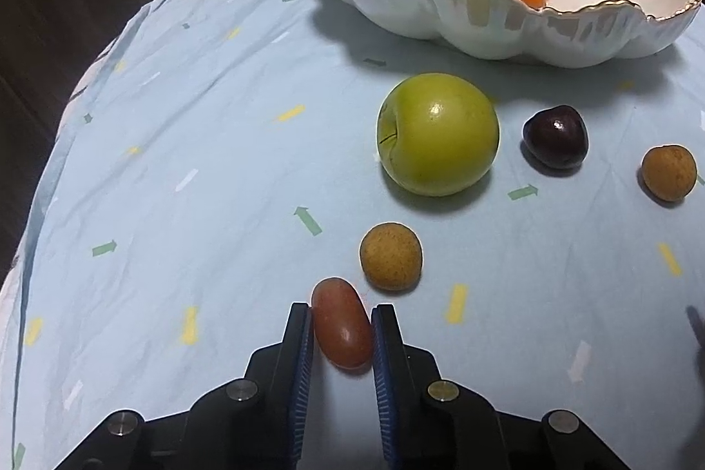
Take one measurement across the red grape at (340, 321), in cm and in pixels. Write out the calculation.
Real span ≈ 3.1 cm
Opposite edges: (328, 278), (355, 373)
Span in the image = sqrt((355 - 328)^2 + (373 - 278)^2) = 99 px
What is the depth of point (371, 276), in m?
0.134
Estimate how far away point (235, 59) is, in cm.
23.7
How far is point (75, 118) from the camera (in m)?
0.226
